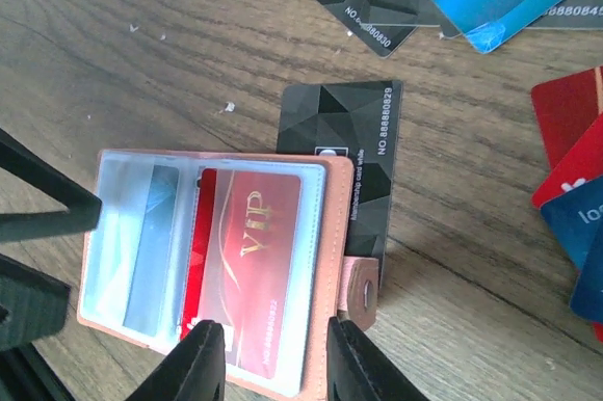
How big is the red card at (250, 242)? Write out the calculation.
Actual size ~ 8.4 cm
Opposite edges: (234, 363), (260, 173)
Size in the image = sqrt((260 - 234)**2 + (363 - 173)**2) = 192 px
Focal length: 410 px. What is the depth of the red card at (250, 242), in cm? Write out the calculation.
Depth = focal length * actual size / size in the image = 410 * 8.4 / 192 = 17.9 cm
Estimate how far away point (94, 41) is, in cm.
26.3
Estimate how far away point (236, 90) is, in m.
0.201
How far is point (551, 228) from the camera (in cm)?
13.0
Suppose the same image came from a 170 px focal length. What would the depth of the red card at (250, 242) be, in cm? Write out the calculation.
Depth = focal length * actual size / size in the image = 170 * 8.4 / 192 = 7.4 cm
